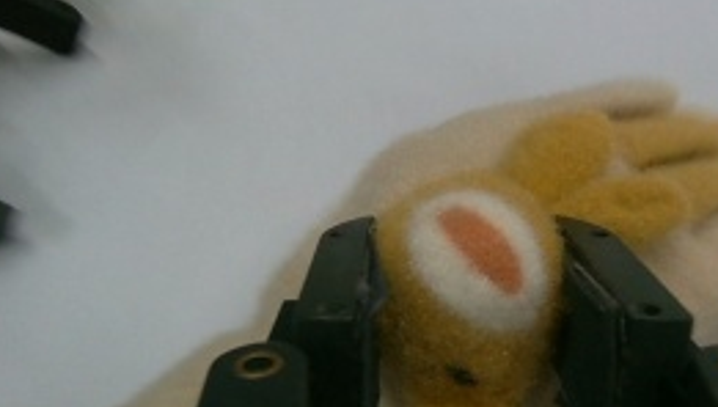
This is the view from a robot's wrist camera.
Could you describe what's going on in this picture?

A dark gripper has its jaws on either side of a soft, mustard-yellow object with a white oval and an orange patch on it. Behind it is a cream-coloured fuzzy shape with more yellow parts, all against a plain pale surface. Parts of other dark objects show at the left edge.

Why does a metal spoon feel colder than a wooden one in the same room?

Metal conducts heat away from your hand faster than wood does, even though both are at the same temperature.

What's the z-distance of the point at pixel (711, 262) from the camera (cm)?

Roughly 13 centimeters from the viewpoint.

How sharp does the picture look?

It is rather soft and a bit grainy, with blurry dark shapes at the left edge.

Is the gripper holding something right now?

Yes, its two dark jaws are closed around a fuzzy yellow object.

